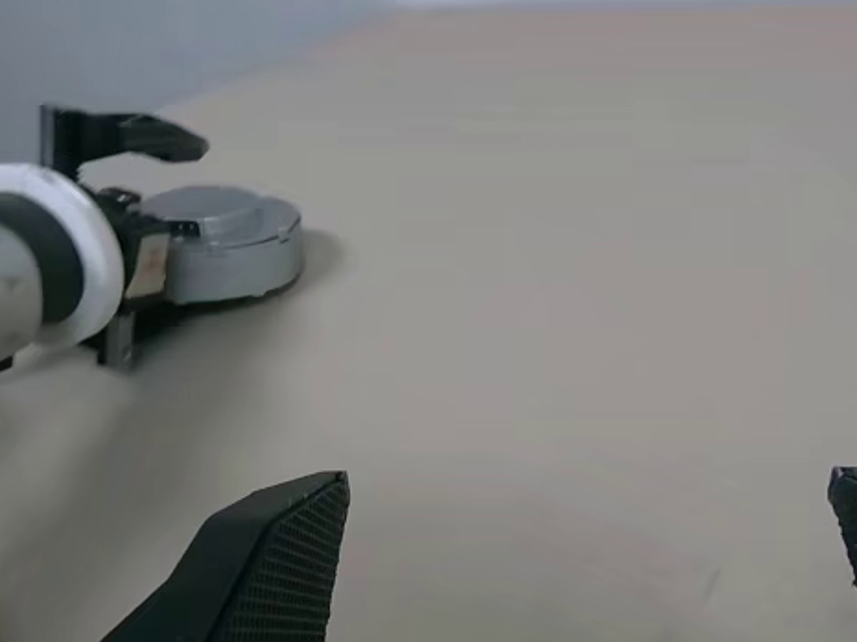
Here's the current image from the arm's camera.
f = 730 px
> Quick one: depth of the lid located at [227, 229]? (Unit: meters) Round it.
0.32m.
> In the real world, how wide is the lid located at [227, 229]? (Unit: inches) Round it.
2in.
